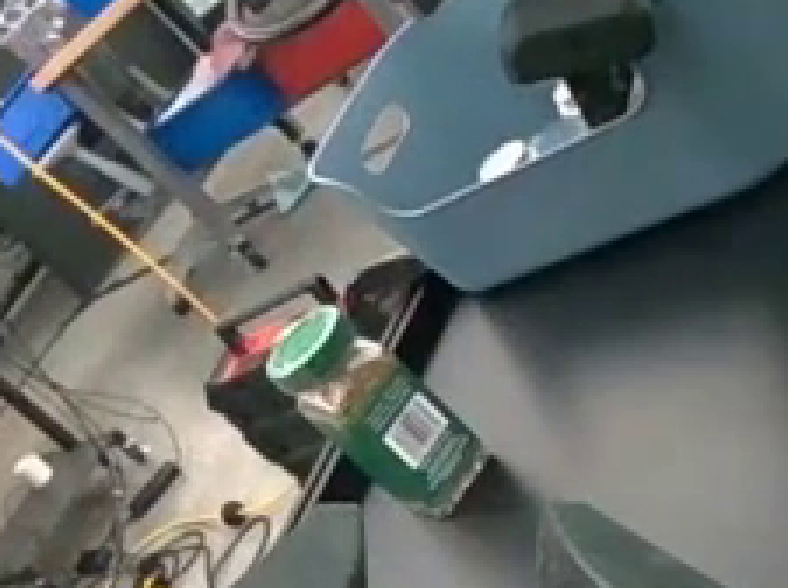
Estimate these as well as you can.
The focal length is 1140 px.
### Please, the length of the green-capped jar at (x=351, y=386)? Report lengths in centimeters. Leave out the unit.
11.5

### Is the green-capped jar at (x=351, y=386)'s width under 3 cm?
No.

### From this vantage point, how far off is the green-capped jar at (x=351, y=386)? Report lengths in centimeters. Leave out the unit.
51.4

